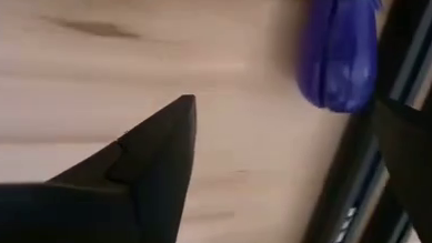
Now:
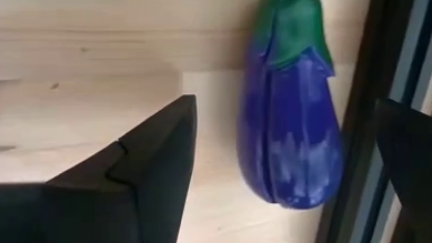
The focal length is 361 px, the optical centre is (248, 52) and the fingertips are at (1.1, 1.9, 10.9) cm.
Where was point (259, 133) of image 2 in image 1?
[320, 49]
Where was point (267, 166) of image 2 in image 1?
[323, 79]
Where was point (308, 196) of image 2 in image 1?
[347, 104]
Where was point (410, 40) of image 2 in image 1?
out of view
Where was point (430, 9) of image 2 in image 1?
out of view
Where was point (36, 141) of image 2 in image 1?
[154, 33]
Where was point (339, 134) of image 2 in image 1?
[376, 59]
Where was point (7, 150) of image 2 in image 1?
[135, 36]
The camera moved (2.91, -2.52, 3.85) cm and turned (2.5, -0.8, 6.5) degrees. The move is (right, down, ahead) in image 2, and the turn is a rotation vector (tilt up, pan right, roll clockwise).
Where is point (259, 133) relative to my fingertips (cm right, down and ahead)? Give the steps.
Match in image 1: (320, 49)
Lens distortion: small
Without the rotation = (320, 49) rotated by (-2.5, 0.8, -6.5) degrees = (325, 56)
Shift in y = 56 - 133 = -77 px
Pixels from centre = 56 - 52 = 4 px
Depth = (focal length * move down - pixels from centre * move ahead) / shift = (361 * (-2.52) - 4 * 3.85) / (-77) = (-909.72 - 15.4) / (-77) = -925.12 / (-77) = 12.0 cm
Right of the camera = (x - centre x) * depth / focal length = (259 - 248) * 12.0 / 361 = 0.4 cm
Down from the camera = (y - centre y) * depth / focal length = (133 - 52) * 12.0 / 361 = 2.7 cm
From the fingertips = (right, down, depth) - fingertips = (0.4, 2.7, 12.0) - (1.1, 1.9, 10.9) = (-0.7, 0.8, 1.1) cm
Is that point where the fingertips would close? maybe
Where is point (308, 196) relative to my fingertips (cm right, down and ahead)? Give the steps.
Match in image 1: (347, 104)
Lens distortion: small
Without the rotation = (347, 104) rotated by (-2.5, 0.8, -6.5) degrees = (359, 108)
Shift in y = 108 - 196 = -88 px
Pixels from centre = 108 - 52 = 56 px
Depth = (focal length * move down - pixels from centre * move ahead) / shift = (361 * (-2.52) - 56 * 3.85) / (-88) = (-909.72 - 215.6) / (-88) = -1125.32 / (-88) = 12.8 cm
Right of the camera = (x - centre x) * depth / focal length = (308 - 248) * 12.8 / 361 = 2.1 cm
Down from the camera = (y - centre y) * depth / focal length = (196 - 52) * 12.8 / 361 = 5.1 cm
From the fingertips = (right, down, depth) - fingertips = (2.1, 5.1, 12.8) - (1.1, 1.9, 10.9) = (1.0, 3.2, 1.9) cm
Is that point where the fingertips would close? no
